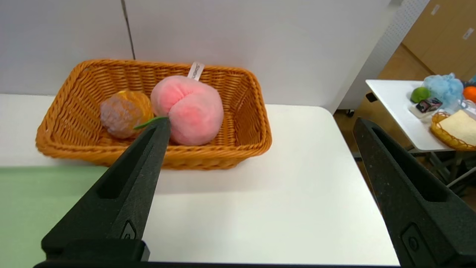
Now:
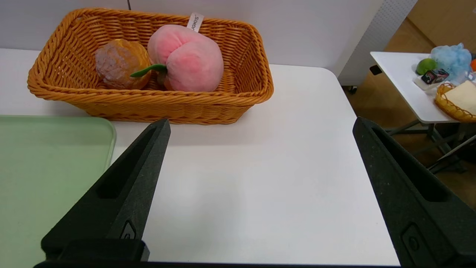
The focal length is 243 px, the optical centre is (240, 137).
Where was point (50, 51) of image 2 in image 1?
[58, 106]
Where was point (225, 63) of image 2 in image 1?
[225, 107]
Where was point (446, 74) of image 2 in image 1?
[439, 103]
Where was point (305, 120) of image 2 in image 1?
[303, 162]
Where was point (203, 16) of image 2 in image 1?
[204, 65]
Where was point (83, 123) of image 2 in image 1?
[86, 172]
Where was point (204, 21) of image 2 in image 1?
[205, 69]
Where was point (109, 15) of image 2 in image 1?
[115, 65]
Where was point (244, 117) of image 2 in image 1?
[244, 163]
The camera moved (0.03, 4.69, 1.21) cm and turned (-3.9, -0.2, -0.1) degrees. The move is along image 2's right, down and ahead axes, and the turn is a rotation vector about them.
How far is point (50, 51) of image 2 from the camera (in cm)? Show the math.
Same point in image 1: (58, 106)
Lens distortion: small
Without the rotation = (58, 106) rotated by (3.9, 0.2, 0.1) degrees = (57, 89)
Parallax in y = 89 - 51 = 38 px
Pixels from centre = 89 - 137 = -48 px
Depth = (focal length * move down - pixels from centre * move ahead) / parallax = (243 * 4.69 - (-48) * 1.21) / 38 = (1139.67 - (-58.08)) / 38 = 1197.75 / 38 = 31.5 cm
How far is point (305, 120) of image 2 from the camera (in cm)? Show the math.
Same point in image 1: (303, 162)
Lens distortion: small
Without the rotation = (303, 162) rotated by (3.9, 0.2, 0.1) degrees = (304, 146)
Parallax in y = 146 - 120 = 26 px
Pixels from centre = 146 - 137 = 9 px
Depth = (focal length * move down - pixels from centre * move ahead) / parallax = (243 * 4.69 - 9 * 1.21) / 26 = (1139.67 - 10.89) / 26 = 1128.78 / 26 = 43.4 cm
